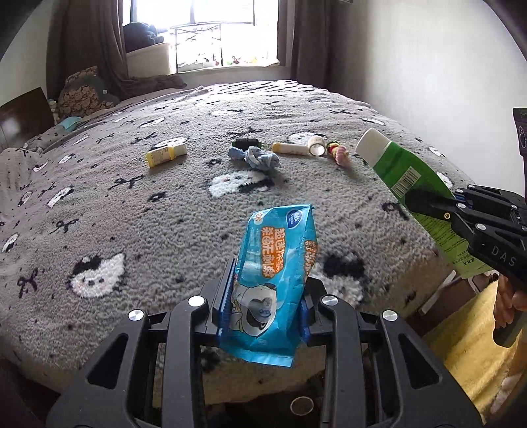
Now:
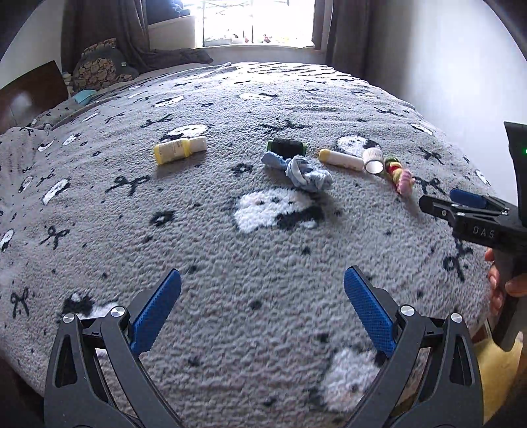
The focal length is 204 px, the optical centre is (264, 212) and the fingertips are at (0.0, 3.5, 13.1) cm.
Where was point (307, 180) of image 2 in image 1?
[260, 161]
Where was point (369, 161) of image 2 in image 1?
[312, 145]
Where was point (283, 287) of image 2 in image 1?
[243, 225]
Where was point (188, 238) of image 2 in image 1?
[176, 204]
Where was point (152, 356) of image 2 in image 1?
[148, 281]
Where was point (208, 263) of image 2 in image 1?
[191, 216]
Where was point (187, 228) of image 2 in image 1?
[175, 199]
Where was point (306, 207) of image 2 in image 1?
[260, 180]
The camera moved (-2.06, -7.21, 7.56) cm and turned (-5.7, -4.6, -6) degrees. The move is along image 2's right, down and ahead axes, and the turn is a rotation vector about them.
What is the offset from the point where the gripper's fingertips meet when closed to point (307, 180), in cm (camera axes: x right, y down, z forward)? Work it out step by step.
Match in image 1: (260, 161)
Lens distortion: small
With the camera's turn undone = (260, 161) rotated by (5.7, 4.6, 6) degrees = (283, 139)
Parallax in y = 139 - 180 = -41 px
Pixels from centre = 139 - 212 = -73 px
Depth = (focal length * move down - pixels from centre * move ahead) / parallax = (204 * (-7.21) - (-73) * 7.56) / (-41) = (-1470.84 - (-551.88)) / (-41) = -918.96 / (-41) = 22.4 cm
Right of the camera: about 4.9 cm
Down from the camera: about -3.5 cm
From the fingertips = (right, down, depth) - fingertips = (4.9, -3.5, 22.4) - (0.0, 3.5, 13.1) = (4.9, -7.0, 9.3) cm
If I closed now, would that point be between the fingertips? no
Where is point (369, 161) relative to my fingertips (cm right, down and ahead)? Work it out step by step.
Match in image 1: (312, 145)
Lens distortion: too large to triangulate
Depth: about 25.4 cm
Right of the camera: about 15.0 cm
Down from the camera: about -7.2 cm
From the fingertips = (right, down, depth) - fingertips = (15.0, -7.2, 25.4) - (0.0, 3.5, 13.1) = (15.0, -10.7, 12.3) cm
If I closed now, would that point be between the fingertips? no
